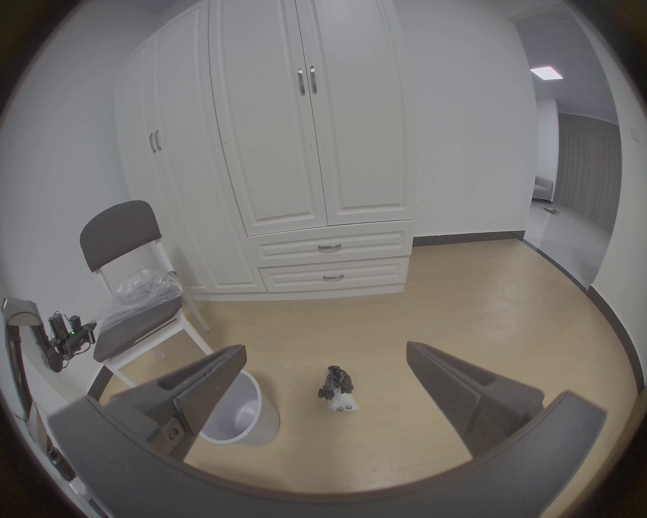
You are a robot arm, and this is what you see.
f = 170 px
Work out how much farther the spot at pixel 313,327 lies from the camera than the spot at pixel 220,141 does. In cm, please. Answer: 26.0
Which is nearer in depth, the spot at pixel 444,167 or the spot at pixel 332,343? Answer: spot at pixel 332,343
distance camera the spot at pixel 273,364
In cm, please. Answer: 68.6
